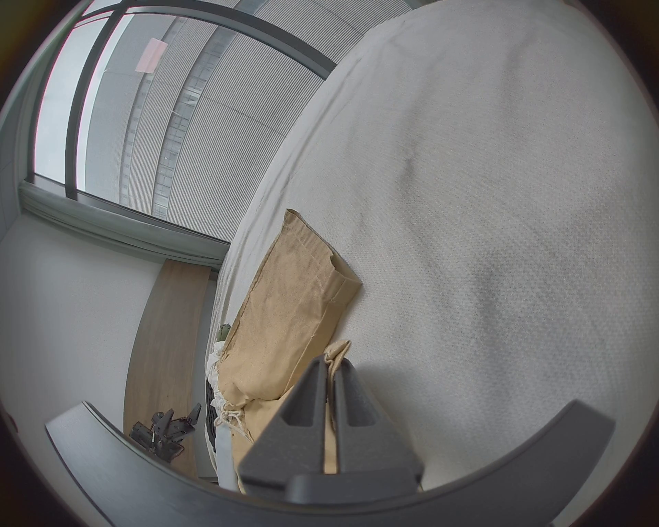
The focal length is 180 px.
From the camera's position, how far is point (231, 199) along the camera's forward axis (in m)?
1.092

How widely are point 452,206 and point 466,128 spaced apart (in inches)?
2.66

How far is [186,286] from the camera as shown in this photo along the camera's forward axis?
1084mm

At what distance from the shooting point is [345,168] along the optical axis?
20.8cm

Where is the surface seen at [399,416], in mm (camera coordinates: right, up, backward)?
(41, -89, -80)

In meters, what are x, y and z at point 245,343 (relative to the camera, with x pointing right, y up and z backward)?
(-0.178, -0.167, -0.337)

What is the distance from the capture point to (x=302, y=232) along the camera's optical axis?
0.812ft

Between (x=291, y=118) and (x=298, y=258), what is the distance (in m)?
1.055

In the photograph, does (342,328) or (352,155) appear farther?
(352,155)

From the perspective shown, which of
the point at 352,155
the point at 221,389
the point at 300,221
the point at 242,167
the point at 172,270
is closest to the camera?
the point at 352,155

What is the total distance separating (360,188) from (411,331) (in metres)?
0.141

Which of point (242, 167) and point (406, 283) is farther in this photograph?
point (242, 167)

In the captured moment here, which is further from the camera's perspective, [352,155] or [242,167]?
[242,167]

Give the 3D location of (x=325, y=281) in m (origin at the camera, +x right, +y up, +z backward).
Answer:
(-0.003, -0.013, -0.134)

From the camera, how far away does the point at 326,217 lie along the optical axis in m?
0.212

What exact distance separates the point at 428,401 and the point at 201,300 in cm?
141.9

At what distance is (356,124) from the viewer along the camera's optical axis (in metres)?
0.221

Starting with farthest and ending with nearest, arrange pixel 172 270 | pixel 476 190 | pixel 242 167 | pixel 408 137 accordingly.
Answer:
pixel 172 270 → pixel 242 167 → pixel 408 137 → pixel 476 190

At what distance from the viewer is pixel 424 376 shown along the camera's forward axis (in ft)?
0.260

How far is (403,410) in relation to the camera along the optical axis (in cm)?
8.0

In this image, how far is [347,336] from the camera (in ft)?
0.425

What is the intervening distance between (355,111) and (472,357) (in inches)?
13.51

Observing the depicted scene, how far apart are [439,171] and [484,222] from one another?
0.051 metres
